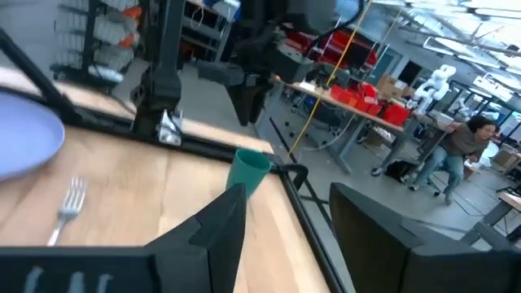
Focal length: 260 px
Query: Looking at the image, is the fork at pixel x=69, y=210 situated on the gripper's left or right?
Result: left
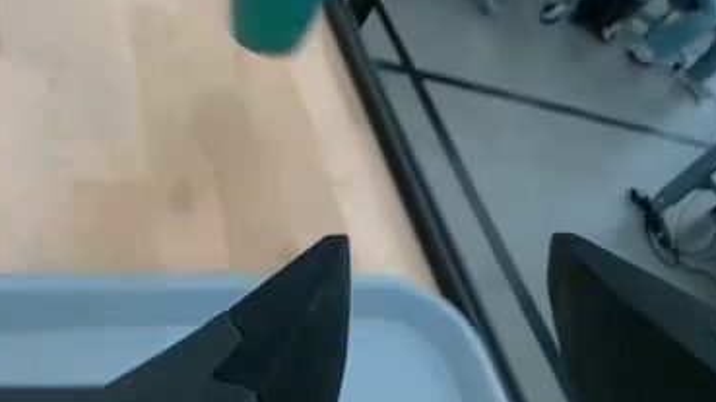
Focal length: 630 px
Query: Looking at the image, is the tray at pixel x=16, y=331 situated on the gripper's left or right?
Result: left
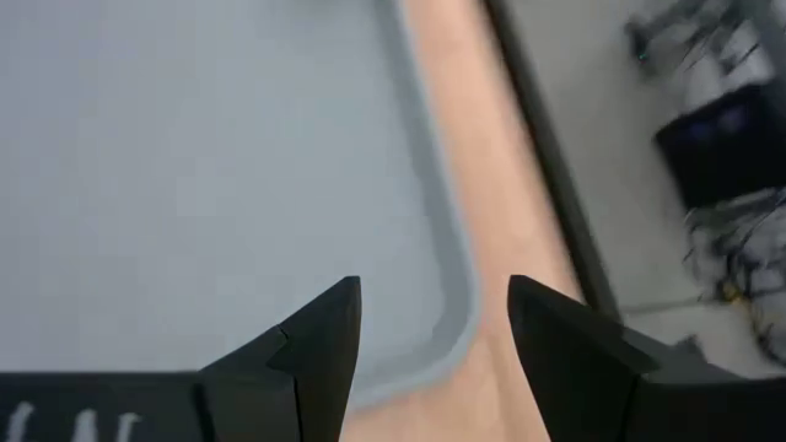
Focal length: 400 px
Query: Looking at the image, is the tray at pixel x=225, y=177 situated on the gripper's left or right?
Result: left
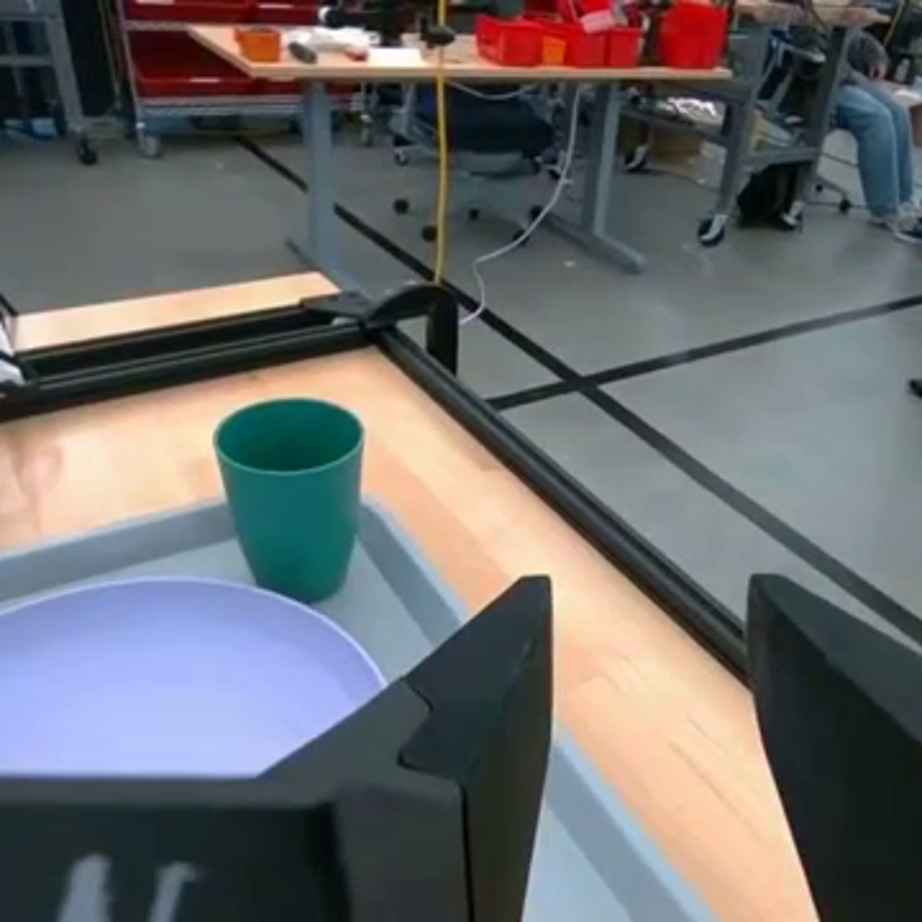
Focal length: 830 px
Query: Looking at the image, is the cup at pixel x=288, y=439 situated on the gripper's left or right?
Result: left
